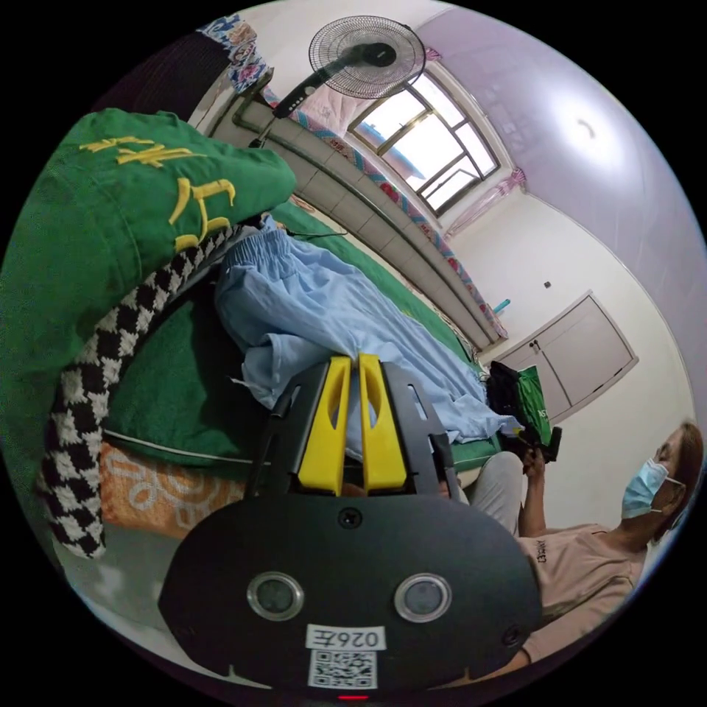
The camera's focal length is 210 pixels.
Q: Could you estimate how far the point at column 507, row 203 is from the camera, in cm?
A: About 260.4 cm.
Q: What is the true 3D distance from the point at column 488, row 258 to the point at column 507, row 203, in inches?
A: About 53.2 in.
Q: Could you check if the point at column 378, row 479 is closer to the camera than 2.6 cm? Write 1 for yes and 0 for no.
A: 0
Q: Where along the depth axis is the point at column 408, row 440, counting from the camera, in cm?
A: About 7.4 cm.
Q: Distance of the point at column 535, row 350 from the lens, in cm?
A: About 225.6 cm.
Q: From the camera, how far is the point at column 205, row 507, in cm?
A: About 13.3 cm.
